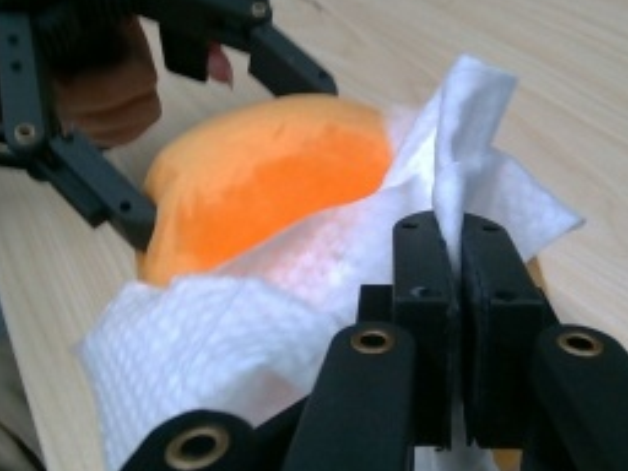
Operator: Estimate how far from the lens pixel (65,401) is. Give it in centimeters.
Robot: 23.8
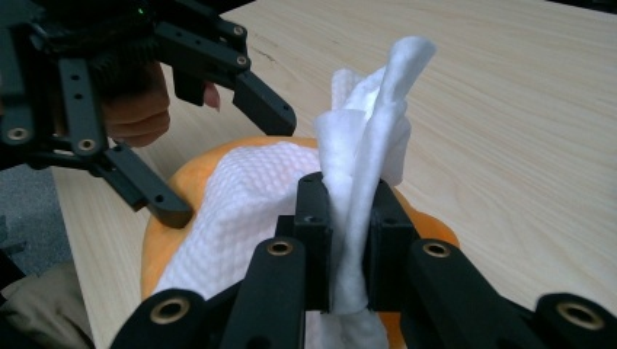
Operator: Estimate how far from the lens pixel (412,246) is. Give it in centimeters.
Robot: 6.9
